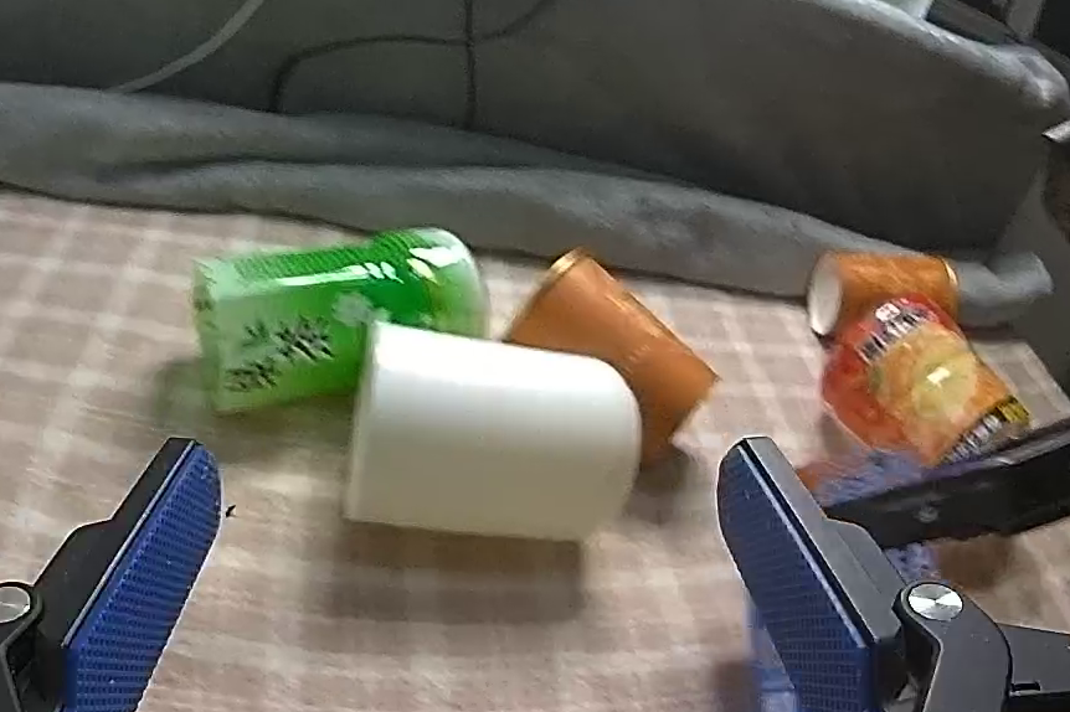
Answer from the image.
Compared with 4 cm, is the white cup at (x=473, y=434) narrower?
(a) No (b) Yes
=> (a)
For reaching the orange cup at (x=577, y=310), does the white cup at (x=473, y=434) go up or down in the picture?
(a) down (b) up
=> (b)
